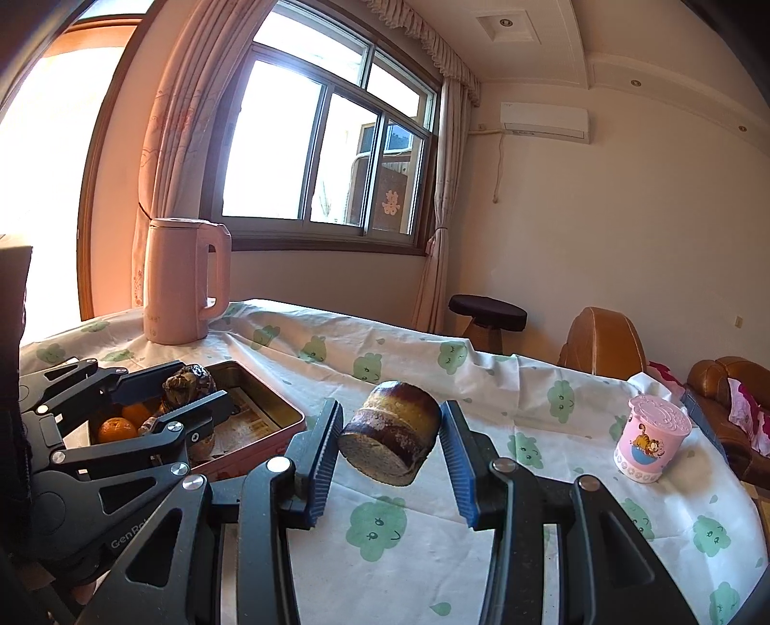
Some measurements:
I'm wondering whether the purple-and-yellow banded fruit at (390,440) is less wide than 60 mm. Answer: Yes.
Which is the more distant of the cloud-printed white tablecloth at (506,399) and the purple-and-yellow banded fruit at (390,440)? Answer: The cloud-printed white tablecloth.
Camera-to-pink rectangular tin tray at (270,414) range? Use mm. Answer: 299 mm.
